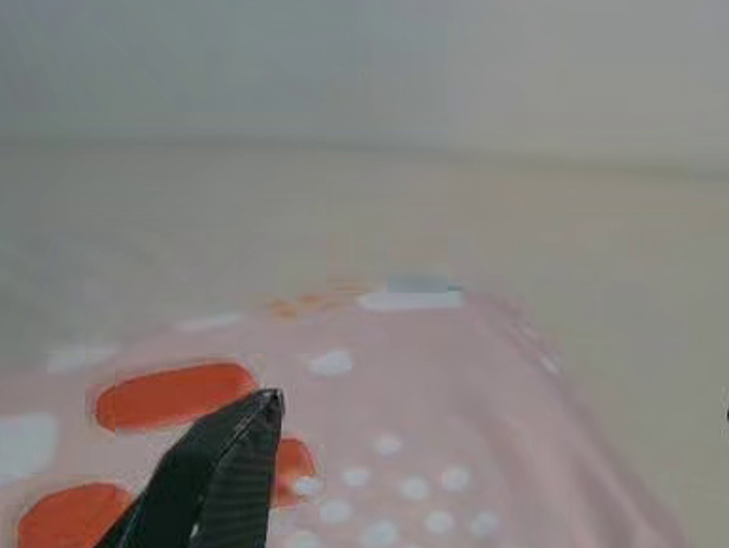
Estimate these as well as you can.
[request] How far do you reckon the spot at pixel (201, 439) is from the spot at pixel (510, 180) (m)? Round it. Number only.
[reply] 0.79
[request] camera to the spot at pixel (469, 17) distance pls
Use m. Round it. Number only.
[reply] 0.80
[request] If you measured from the camera, would the spot at pixel (637, 490) or the spot at pixel (85, 8) be closer?
[reply] spot at pixel (637, 490)
[request] I want to know how far the spot at pixel (201, 439) is from the camera. Use m. Round it. Number only.
[reply] 0.09
[request] How far are the spot at pixel (637, 490) and the spot at pixel (254, 456) from each other (m)? Round it. Number only.
[reply] 0.30
[request] depth from camera for the spot at pixel (510, 180)
Use m. Round it. Number only.
[reply] 0.85
